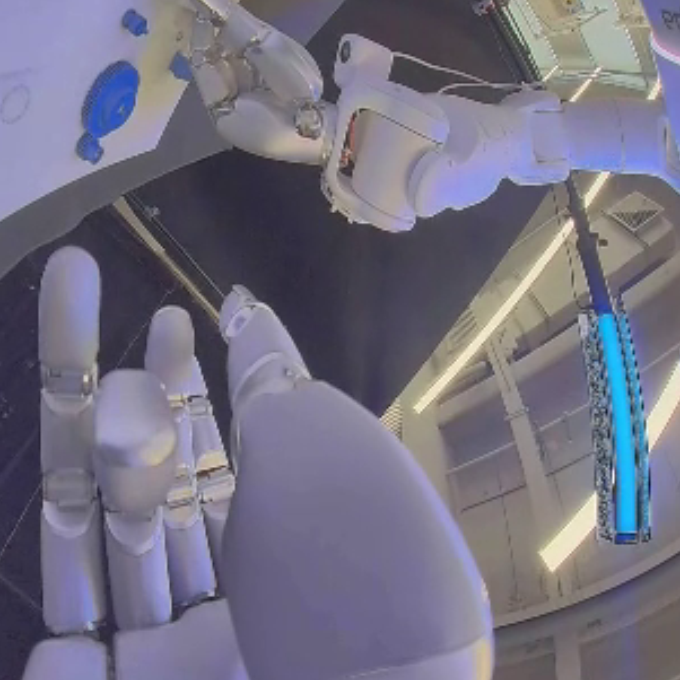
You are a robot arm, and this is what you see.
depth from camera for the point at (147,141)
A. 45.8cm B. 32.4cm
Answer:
B
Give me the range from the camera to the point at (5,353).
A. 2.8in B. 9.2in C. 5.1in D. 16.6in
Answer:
D
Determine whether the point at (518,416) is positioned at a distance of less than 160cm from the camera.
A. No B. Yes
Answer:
A
